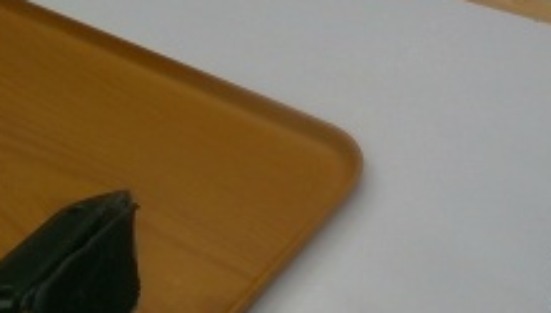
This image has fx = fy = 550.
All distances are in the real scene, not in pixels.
I want to know how far the spot at pixel column 66, row 294 is from the spot at pixel column 229, row 153. No need to be exact.
225 mm
Measure the spot at pixel column 487, row 16 to the spot at pixel column 376, row 181, straight line. No need to be exact.
223 mm
is the spot at pixel column 229, row 153 closer than 560 mm to the camera
Return a boolean.
true
For this image, determine the depth of the spot at pixel column 108, row 234. No need to be exact.
81 mm
